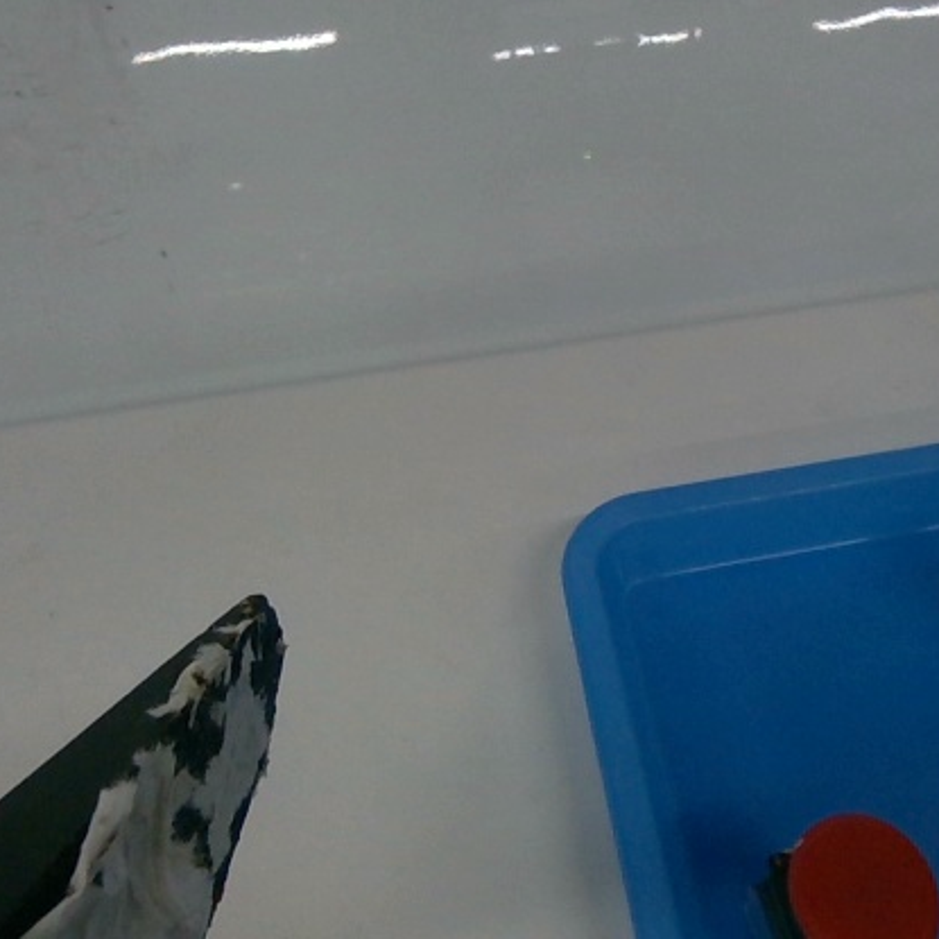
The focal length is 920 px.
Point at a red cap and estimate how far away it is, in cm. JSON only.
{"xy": [860, 881], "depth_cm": 23.0}
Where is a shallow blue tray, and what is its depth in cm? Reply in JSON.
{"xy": [795, 666], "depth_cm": 34.9}
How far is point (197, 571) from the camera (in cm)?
38.6
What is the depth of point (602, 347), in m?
0.477
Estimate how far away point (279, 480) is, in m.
0.419
